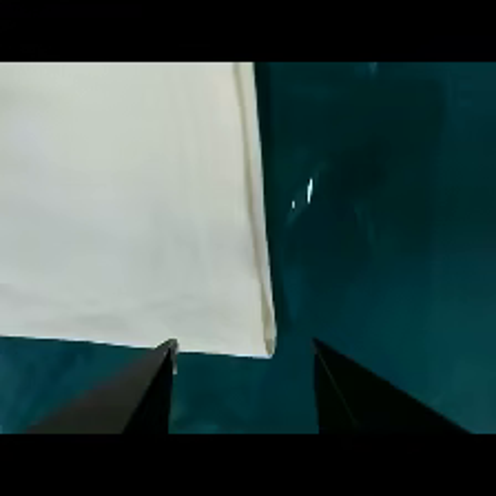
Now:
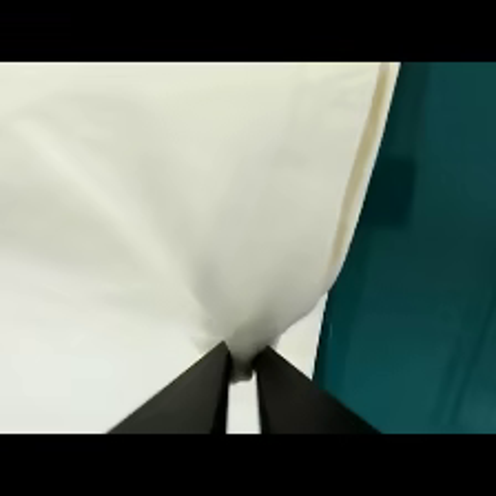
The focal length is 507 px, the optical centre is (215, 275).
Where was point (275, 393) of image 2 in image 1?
on the gripper
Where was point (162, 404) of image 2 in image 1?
on the gripper
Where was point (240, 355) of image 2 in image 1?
on the gripper
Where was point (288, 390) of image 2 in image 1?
on the gripper
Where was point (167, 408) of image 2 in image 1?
on the gripper
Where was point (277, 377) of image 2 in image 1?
on the gripper
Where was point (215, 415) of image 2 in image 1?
on the gripper
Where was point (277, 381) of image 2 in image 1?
on the gripper
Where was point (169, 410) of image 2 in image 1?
on the gripper
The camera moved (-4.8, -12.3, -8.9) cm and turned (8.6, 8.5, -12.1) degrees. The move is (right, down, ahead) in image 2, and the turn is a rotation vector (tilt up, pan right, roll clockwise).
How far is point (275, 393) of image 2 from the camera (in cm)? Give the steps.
In image 1: it moves with the camera, so can't triangulate
Depth ≈ 13.4 cm
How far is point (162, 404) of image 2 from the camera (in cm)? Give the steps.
In image 1: it moves with the camera, so can't triangulate
Depth ≈ 11.9 cm
